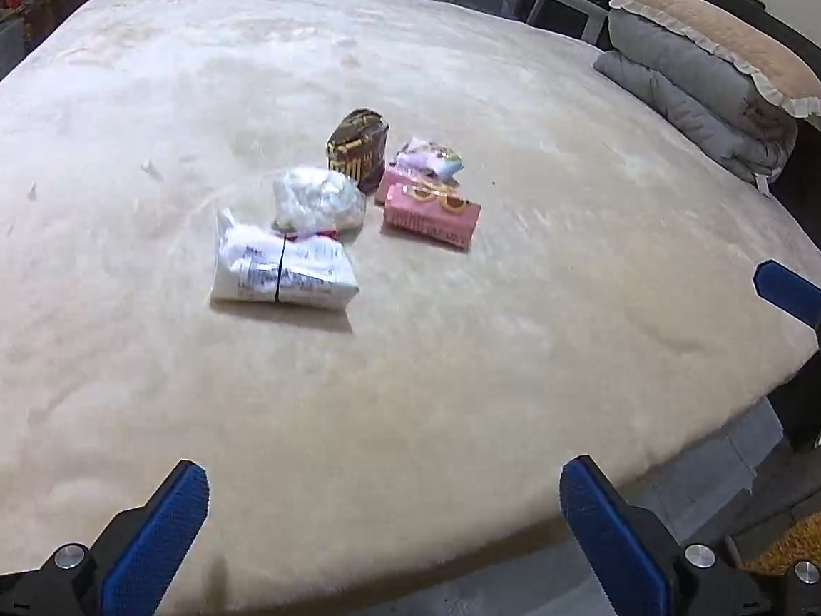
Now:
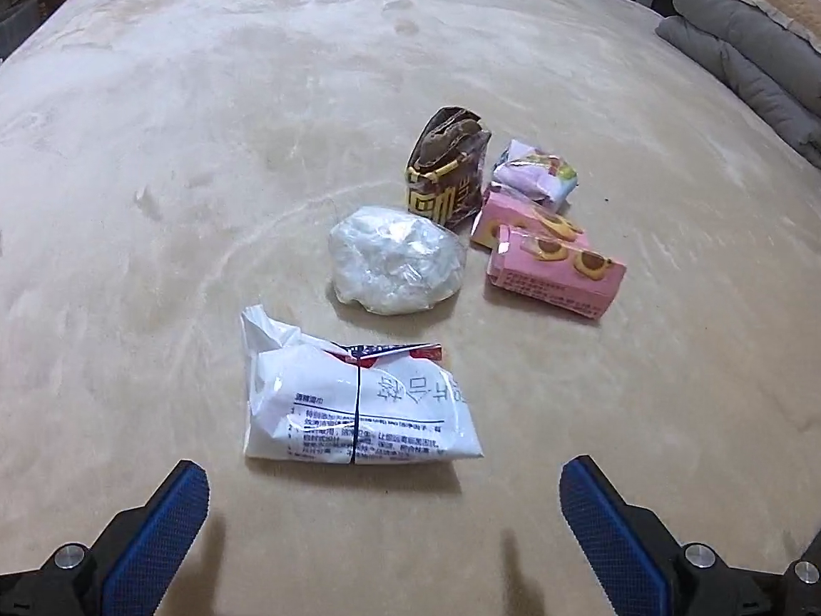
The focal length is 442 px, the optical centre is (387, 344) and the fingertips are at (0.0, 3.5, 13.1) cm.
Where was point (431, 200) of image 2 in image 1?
[343, 166]
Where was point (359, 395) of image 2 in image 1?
[284, 251]
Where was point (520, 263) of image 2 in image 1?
[401, 203]
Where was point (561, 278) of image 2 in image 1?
[432, 213]
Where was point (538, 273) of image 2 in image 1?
[415, 210]
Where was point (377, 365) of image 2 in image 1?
[296, 240]
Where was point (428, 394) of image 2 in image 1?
[325, 254]
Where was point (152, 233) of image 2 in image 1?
[154, 187]
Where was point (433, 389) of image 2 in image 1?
[329, 252]
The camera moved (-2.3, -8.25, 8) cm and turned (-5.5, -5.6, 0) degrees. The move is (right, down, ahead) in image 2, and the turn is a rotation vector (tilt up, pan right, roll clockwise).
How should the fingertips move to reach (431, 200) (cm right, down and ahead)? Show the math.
Match in image 1: (343, 166)
Lens distortion: too large to triangulate
Depth by eye ≈ 19.3 cm
Right of the camera ≈ 2.0 cm
Down from the camera ≈ -6.5 cm
From the fingertips = (right, down, depth) − fingertips = (2.0, -6.5, 19.3) − (0.0, 3.5, 13.1) = (2.0, -10.0, 6.2) cm
Between the fingers? no
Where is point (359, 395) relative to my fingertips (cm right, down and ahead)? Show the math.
Match in image 1: (284, 251)
Lens distortion: small
With the camera's turn undone = (284, 251) rotated by (5.5, 5.6, 0) degrees = (327, 208)
Parallax in y = 208 − 395 = -187 px
Pixels from centre = 208 − 344 = -136 px
Depth = (focal length × move down − pixels from centre × move ahead) ÷ parallax = (442 × (-8.25) − (-136) × 8) ÷ (-187) = (-3646.5 − (-1088)) ÷ (-187) = -2558.5 ÷ (-187) = 13.7 cm
Right of the camera = (x − centre x) × depth ÷ focal length = (359 − 387) × 13.7 ÷ 442 = -0.9 cm
Down from the camera = (y − centre y) × depth ÷ focal length = (395 − 344) × 13.7 ÷ 442 = 1.6 cm
From the fingertips = (right, down, depth) − fingertips = (-0.9, 1.6, 13.7) − (0.0, 3.5, 13.1) = (-0.9, -1.9, 0.6) cm
Between the fingers? maybe
